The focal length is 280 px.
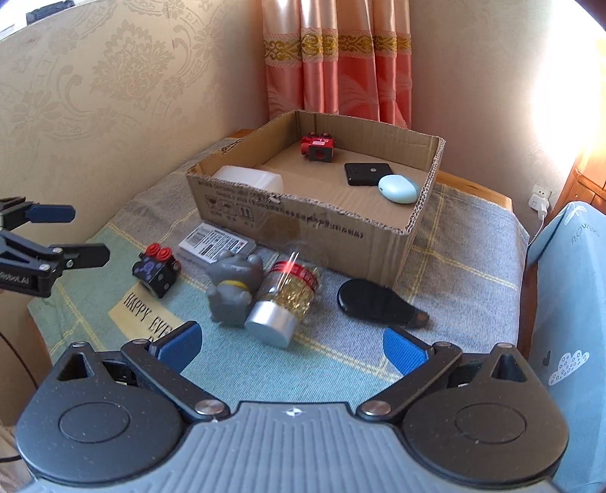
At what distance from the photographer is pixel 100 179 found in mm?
359

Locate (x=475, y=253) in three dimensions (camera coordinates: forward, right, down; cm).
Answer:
(28.8, 21.9, -0.9)

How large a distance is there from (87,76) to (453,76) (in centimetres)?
104.1

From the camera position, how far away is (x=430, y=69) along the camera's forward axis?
2.430ft

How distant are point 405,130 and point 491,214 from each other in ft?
0.578

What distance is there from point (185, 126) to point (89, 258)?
1.287 ft

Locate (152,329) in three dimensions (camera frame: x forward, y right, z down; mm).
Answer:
(252, -142, 70)

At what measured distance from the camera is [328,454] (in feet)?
0.144

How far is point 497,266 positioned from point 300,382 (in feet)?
0.853

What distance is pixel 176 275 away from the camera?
11.53 inches

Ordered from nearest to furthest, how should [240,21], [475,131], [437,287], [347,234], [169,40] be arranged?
[347,234], [437,287], [169,40], [240,21], [475,131]

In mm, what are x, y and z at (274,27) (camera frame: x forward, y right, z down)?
(432, -39, -478)

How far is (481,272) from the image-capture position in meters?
0.268

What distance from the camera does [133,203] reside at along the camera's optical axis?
395 millimetres

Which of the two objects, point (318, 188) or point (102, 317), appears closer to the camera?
point (102, 317)

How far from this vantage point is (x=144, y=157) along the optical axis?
0.418m

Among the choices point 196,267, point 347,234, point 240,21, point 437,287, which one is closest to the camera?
point 347,234

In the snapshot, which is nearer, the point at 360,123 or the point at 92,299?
the point at 92,299

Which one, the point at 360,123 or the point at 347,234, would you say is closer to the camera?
the point at 347,234

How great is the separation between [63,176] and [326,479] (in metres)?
0.462

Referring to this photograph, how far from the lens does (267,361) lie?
0.226 meters

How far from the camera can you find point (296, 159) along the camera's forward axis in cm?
42.1

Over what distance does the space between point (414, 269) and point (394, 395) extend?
243 mm
